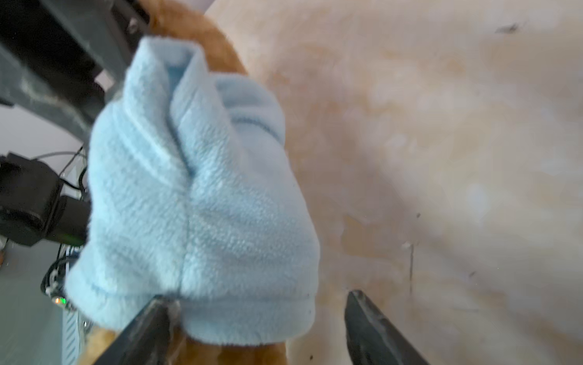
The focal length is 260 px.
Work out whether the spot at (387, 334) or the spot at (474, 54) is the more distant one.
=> The spot at (474, 54)
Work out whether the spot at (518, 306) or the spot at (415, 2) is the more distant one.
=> The spot at (415, 2)
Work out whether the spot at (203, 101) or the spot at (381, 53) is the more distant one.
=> The spot at (381, 53)
